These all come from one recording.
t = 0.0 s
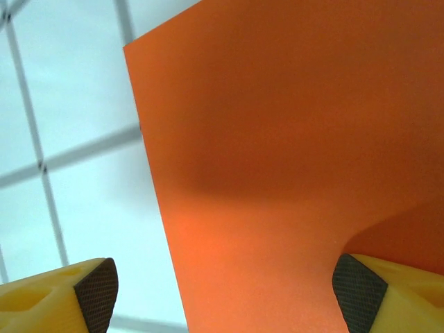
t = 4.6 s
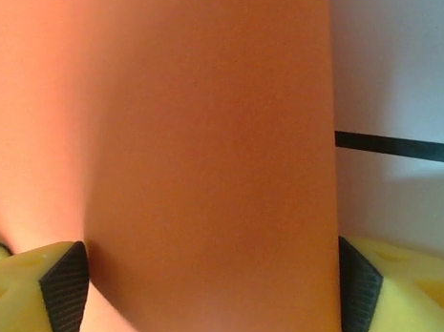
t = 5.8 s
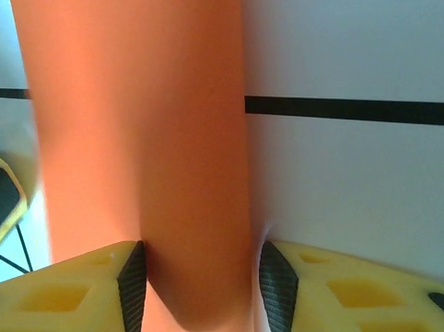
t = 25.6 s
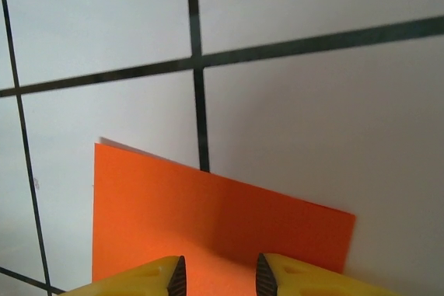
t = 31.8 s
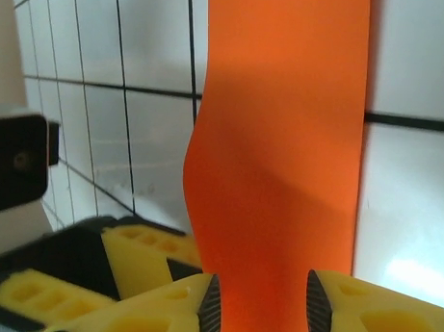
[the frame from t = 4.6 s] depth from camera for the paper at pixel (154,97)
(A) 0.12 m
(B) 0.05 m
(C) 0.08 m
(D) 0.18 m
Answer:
(C)
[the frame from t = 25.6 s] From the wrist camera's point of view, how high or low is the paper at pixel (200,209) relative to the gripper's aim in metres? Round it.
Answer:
Up 0.01 m.
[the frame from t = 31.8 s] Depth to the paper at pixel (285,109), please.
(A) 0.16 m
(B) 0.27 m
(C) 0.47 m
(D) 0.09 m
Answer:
(A)
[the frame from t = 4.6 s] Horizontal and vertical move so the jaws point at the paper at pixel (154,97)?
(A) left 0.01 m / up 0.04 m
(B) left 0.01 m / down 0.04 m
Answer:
(A)
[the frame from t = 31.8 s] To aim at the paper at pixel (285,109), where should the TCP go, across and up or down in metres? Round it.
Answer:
Right 0.01 m / up 0.02 m.
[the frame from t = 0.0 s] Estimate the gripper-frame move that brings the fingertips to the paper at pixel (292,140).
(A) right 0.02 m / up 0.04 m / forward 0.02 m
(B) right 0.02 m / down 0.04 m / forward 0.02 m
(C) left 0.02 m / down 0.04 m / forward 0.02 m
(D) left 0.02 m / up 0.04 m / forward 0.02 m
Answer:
(A)
